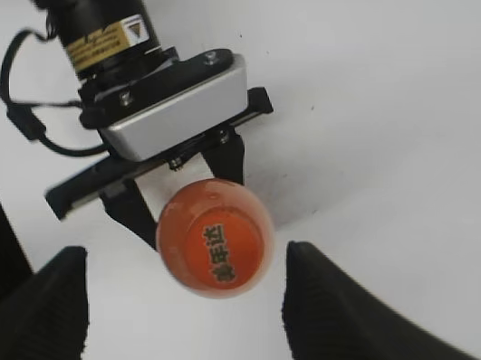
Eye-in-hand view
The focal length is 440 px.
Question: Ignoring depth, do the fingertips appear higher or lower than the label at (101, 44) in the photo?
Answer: The fingertips are lower in the photo.

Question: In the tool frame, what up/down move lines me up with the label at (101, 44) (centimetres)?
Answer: Move the gripper 4 centimetres up.

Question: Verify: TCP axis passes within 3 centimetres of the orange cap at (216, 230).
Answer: Yes.

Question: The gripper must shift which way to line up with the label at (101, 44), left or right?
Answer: Left, judging by the image.

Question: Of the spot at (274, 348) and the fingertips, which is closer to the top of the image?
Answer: The fingertips are closer to the top edge than the spot at (274, 348).

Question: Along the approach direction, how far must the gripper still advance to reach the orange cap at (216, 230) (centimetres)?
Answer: 4 centimetres along the approach axis.

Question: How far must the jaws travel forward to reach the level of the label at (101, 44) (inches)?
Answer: That'd be 6 inches.

